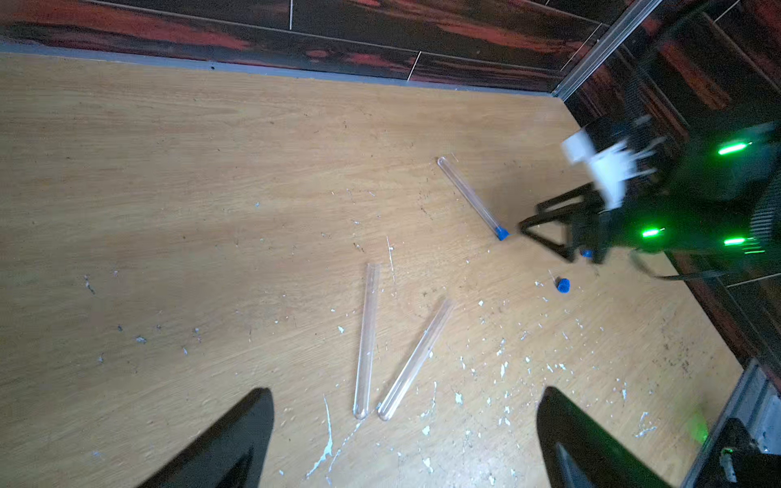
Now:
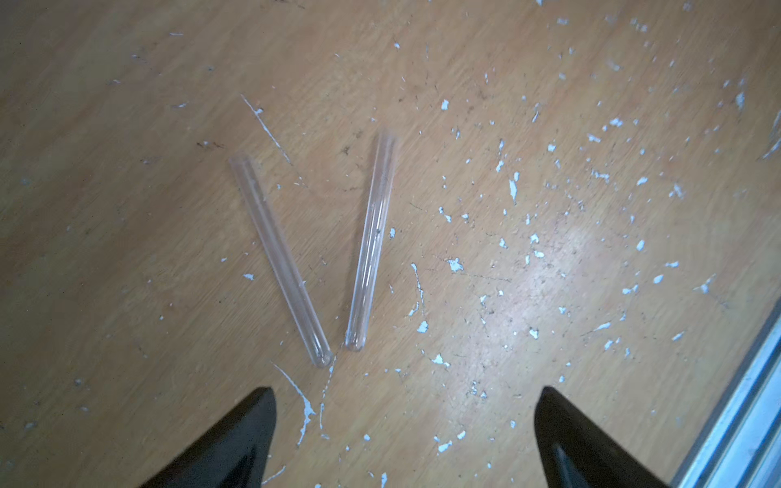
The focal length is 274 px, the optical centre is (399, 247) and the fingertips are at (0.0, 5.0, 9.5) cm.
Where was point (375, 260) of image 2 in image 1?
[418, 366]
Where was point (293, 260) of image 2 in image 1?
[373, 335]
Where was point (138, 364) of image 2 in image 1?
[241, 342]
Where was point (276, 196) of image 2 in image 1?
[379, 294]
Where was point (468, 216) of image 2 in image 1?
[474, 372]
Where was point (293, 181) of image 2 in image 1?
[391, 292]
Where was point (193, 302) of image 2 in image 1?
[300, 324]
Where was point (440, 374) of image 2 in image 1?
[424, 475]
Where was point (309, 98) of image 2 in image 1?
[417, 258]
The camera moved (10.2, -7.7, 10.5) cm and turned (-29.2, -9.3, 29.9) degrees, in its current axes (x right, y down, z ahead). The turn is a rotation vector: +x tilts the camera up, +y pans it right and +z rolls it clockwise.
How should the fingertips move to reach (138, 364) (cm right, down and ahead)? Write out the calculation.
Match in image 1: (241, 342)
Lens distortion: small
Without the rotation = (241, 342) rotated by (29.2, 9.3, -29.9) degrees = (330, 248)
Shift in x = 330 - 138 = 192 px
Pixels from centre = 330 - 399 = -69 px
Depth = (focal length * move right - pixels from centre * move ahead) / shift = (274 * 10.2 - (-69) * 10.5) / 192 = (2794.8 - (-724.5)) / 192 = 3519.3 / 192 = 18.3 cm
Right of the camera: about -17.5 cm
Down from the camera: about 7.3 cm
From the fingertips = (right, down, depth) - fingertips = (-17.5, 7.3, 18.3) - (0.0, 5.0, 9.5) = (-17.5, 2.3, 8.8) cm
Is that point where the fingertips would close? no
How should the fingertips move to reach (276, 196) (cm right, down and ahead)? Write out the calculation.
Match in image 1: (379, 294)
Lens distortion: small
Without the rotation = (379, 294) rotated by (29.2, 9.3, -29.9) degrees = (412, 148)
Shift in x = 412 - 276 = 136 px
Pixels from centre = 412 - 399 = 13 px
Depth = (focal length * move right - pixels from centre * move ahead) / shift = (274 * 10.2 - 13 * 10.5) / 136 = (2794.8 - 136.5) / 136 = 2658.3 / 136 = 19.5 cm
Right of the camera: about -8.8 cm
Down from the camera: about -3.4 cm
From the fingertips = (right, down, depth) - fingertips = (-8.8, -3.4, 19.5) - (0.0, 5.0, 9.5) = (-8.8, -8.4, 10.0) cm
Is that point where the fingertips would close? no
